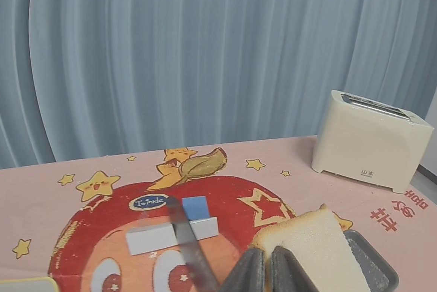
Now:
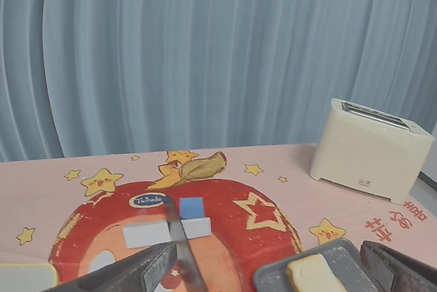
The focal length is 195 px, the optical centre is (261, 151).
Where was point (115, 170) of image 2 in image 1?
[111, 172]
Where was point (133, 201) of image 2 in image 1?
[133, 204]
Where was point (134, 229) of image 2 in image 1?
[138, 234]
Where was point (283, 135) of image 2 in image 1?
[278, 128]
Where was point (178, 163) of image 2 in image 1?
[177, 161]
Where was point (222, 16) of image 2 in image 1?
[214, 10]
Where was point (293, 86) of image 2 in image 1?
[287, 79]
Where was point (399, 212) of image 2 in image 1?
[401, 201]
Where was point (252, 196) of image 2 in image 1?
[256, 192]
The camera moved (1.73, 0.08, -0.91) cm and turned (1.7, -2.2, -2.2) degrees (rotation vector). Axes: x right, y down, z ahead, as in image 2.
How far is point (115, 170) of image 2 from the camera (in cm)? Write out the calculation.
In image 1: (111, 172)
Lens distortion: too large to triangulate
Depth ≈ 34.3 cm
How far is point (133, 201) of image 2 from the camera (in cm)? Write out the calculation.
In image 1: (133, 204)
Lens distortion: too large to triangulate
Depth ≈ 28.7 cm
